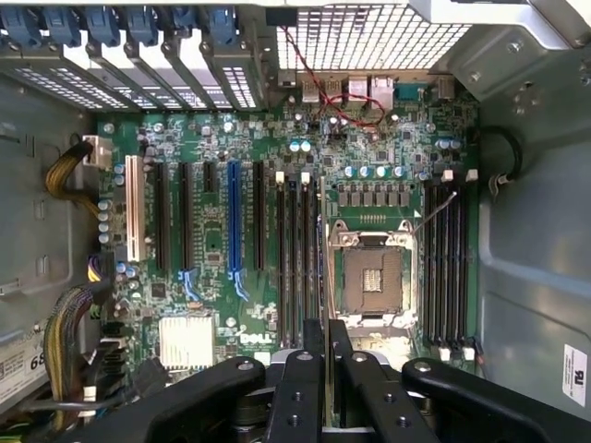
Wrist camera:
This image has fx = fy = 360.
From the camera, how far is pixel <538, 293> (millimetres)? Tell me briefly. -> The z-distance from the camera to pixel <538, 293> is 237 mm.
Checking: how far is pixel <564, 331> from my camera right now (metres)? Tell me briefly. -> From where the picture was taken, pixel <564, 331> is about 0.213 m away.
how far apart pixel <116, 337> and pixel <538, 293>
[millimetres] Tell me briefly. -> The segment joining pixel <116, 337> and pixel <538, 293> has a length of 324 mm.
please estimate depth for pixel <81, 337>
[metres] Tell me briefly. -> The distance between the lens and pixel <81, 337> is 0.298 m.
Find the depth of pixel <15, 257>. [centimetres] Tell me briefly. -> The distance between the lens and pixel <15, 257> is 22.3 cm.
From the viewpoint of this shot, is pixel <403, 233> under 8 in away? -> no
